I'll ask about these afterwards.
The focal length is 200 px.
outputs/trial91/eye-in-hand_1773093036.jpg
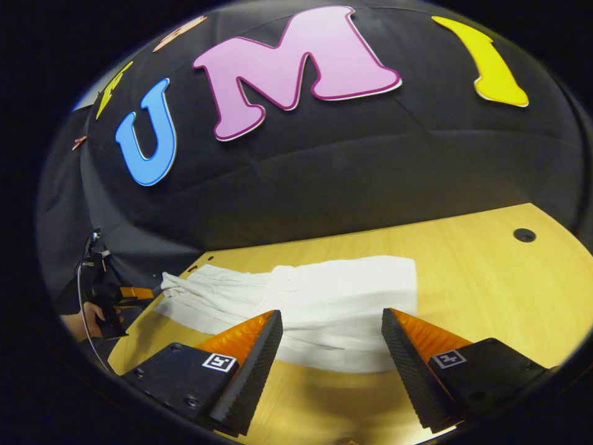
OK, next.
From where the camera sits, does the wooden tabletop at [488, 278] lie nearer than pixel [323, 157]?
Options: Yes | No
Yes

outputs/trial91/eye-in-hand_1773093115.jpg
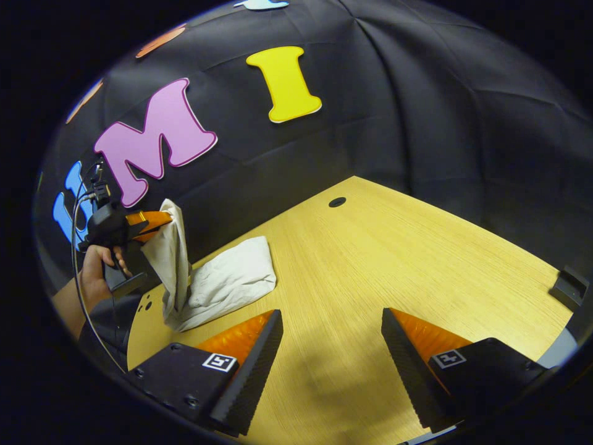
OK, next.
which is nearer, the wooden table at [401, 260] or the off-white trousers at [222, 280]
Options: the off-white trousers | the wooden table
the wooden table

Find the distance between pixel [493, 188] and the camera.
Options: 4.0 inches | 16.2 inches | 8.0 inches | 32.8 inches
16.2 inches

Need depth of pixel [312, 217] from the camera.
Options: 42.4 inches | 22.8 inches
22.8 inches

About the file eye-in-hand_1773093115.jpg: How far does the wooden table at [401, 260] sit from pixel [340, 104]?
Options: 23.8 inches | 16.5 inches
23.8 inches

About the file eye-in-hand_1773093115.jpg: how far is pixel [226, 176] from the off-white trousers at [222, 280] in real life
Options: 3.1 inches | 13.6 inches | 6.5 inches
13.6 inches

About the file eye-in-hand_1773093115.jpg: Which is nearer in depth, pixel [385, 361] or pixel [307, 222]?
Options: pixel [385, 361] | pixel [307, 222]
pixel [385, 361]

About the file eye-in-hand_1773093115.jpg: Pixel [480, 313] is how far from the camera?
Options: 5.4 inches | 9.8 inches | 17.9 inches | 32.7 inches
5.4 inches

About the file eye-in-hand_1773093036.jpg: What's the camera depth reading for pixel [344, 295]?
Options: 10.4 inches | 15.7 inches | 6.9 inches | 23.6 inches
10.4 inches

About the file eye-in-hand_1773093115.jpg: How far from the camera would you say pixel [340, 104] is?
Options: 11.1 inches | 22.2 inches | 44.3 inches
22.2 inches

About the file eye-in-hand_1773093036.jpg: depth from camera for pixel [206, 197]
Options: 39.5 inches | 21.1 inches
21.1 inches

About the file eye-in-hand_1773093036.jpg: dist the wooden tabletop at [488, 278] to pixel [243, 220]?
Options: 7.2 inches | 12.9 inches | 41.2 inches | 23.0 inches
23.0 inches

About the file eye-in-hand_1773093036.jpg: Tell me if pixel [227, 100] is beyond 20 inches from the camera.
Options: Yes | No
No

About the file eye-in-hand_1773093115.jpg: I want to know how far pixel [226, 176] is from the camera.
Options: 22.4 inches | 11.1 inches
22.4 inches

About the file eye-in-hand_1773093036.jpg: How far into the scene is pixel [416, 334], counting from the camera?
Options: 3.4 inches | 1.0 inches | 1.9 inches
3.4 inches

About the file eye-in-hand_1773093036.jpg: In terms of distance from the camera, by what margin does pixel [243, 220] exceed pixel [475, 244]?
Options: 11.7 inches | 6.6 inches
11.7 inches

